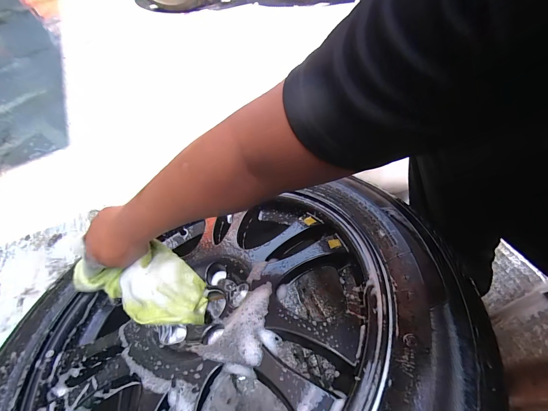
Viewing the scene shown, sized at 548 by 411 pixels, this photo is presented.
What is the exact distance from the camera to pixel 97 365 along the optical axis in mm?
379

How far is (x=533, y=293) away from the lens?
2.095 ft

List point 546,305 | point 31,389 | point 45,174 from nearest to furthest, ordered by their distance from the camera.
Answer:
point 31,389 < point 546,305 < point 45,174

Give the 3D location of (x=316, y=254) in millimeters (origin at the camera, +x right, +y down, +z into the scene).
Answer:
(61, 71, 393)

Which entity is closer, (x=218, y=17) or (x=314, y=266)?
(x=314, y=266)

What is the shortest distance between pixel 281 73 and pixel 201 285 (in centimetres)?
181.0

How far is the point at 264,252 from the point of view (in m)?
0.427

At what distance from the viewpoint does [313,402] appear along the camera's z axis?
258 millimetres

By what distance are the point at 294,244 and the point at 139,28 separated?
73.11 inches

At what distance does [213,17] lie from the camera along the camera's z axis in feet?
5.409

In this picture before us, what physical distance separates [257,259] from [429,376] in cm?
25.4

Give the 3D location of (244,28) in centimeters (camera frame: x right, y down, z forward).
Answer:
(-18.4, -109.0, 168.5)

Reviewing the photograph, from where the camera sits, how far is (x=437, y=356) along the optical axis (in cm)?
23.7

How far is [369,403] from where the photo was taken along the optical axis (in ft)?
0.777

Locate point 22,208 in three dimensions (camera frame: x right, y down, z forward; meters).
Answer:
(-0.982, 0.011, 1.072)

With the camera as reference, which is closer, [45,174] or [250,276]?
[250,276]

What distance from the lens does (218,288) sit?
42.0cm

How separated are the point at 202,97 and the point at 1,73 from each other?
107.2 cm

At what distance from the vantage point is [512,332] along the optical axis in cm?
60.0

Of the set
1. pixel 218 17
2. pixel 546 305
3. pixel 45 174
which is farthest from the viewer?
pixel 218 17

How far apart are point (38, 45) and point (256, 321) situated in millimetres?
2083

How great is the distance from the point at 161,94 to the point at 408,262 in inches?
79.87

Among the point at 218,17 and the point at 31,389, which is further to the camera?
the point at 218,17
